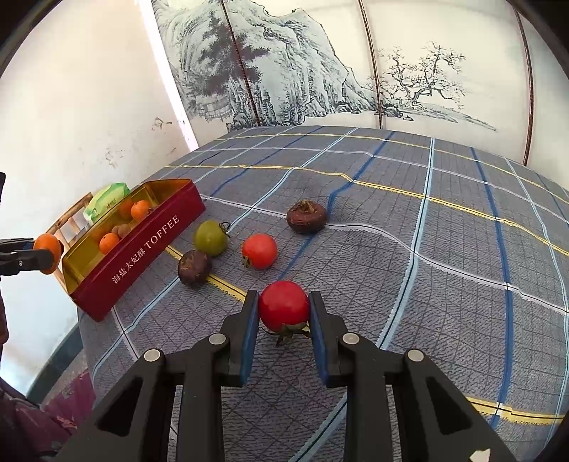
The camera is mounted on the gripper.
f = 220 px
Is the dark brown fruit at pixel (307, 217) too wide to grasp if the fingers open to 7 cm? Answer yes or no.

no

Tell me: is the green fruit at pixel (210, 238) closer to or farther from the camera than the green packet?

closer

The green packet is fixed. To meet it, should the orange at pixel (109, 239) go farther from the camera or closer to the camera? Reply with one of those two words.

farther

